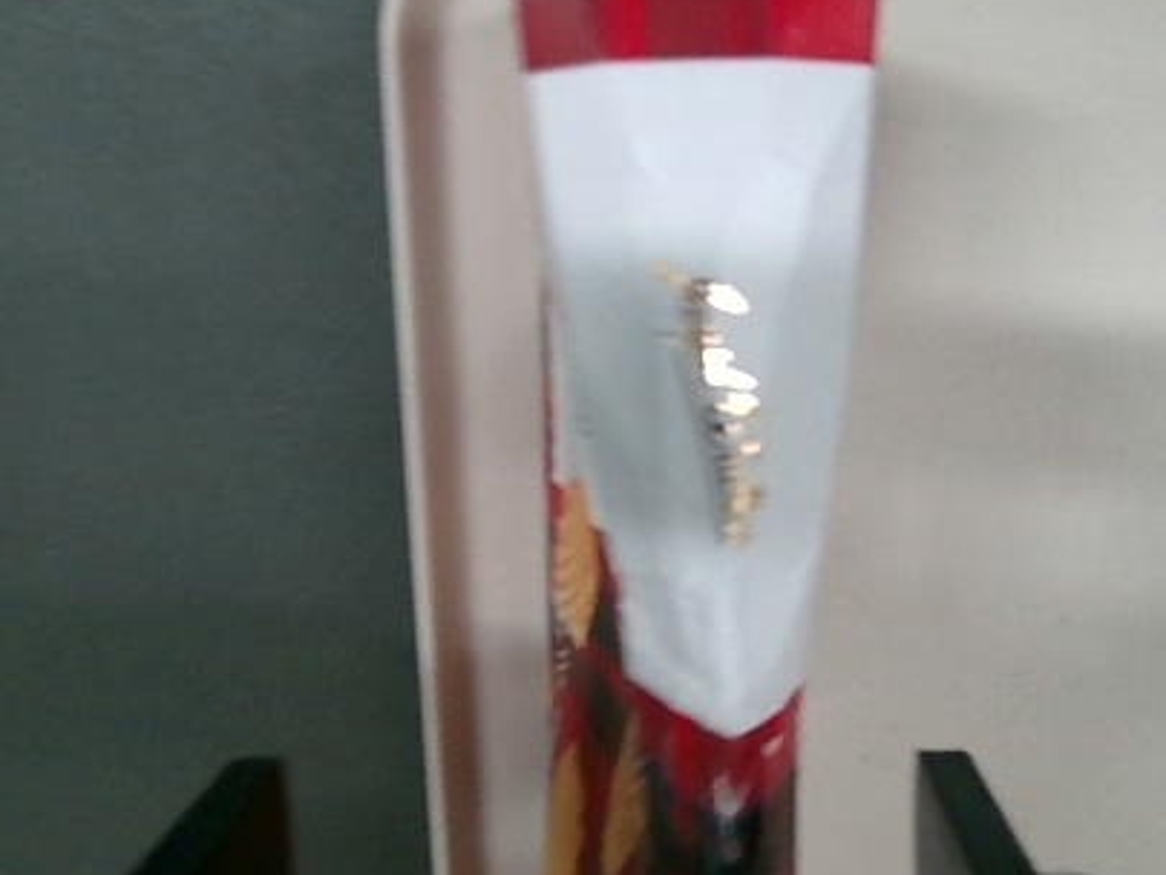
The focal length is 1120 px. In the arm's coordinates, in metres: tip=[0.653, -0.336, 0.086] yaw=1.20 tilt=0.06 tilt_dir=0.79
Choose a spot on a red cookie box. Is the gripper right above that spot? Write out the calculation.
Red cookie box: pixel (698, 430)
Spot straight below the gripper: (593, 769)
Error right in the picture ≈ 0.013 m
Error up in the picture ≈ 0.059 m
Picture right, in the arm's axes = (cos(yaw), sin(yaw)) = (cos(1.20), sin(1.20)) = (0.362, 0.932)
Picture up, in the arm's axes = (-sin(yaw), cos(yaw)) = (-0.932, 0.362)
Move = error right * picture right + error up * picture up = 0.013 * (0.362, 0.932) + 0.059 * (-0.932, 0.362) = (-0.050, 0.033) m
Target = tip + move = (0.653, -0.336) + (-0.050, 0.033) = (0.603, -0.303) m
Length of the move = sqrt((-0.050)^2 + 0.033^2) = 0.060 m
Lined up (within 0.02 m)? 0.060 >= 0.02, so no
